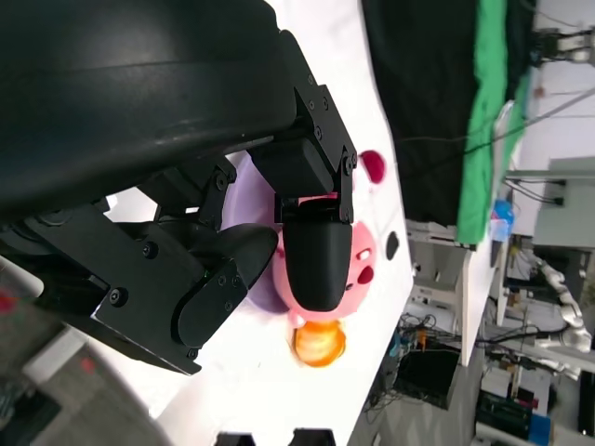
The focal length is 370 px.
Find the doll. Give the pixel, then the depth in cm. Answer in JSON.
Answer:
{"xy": [361, 262], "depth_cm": 36.0}

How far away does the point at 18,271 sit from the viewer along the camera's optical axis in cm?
21.4

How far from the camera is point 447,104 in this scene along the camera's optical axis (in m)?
0.840

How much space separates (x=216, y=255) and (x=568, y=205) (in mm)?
1614

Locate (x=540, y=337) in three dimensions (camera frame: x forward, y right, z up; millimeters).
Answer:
(2293, 1494, -722)

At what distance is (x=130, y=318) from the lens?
80 mm

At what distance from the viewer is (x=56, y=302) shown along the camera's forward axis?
7.8 cm

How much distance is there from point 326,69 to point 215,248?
0.419 metres

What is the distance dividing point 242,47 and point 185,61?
1.6 centimetres

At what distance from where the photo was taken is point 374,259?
0.376m

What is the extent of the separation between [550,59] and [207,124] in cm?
133.8

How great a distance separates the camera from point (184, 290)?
0.093 metres

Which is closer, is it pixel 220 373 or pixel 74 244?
pixel 74 244

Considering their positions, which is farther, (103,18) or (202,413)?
(202,413)

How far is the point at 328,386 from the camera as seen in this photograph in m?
0.575

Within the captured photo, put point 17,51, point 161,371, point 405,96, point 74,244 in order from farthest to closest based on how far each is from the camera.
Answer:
point 405,96 → point 161,371 → point 74,244 → point 17,51

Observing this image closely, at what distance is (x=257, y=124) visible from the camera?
0.081 m

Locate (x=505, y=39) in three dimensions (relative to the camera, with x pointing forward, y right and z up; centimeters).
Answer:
(91.8, 51.0, 46.3)
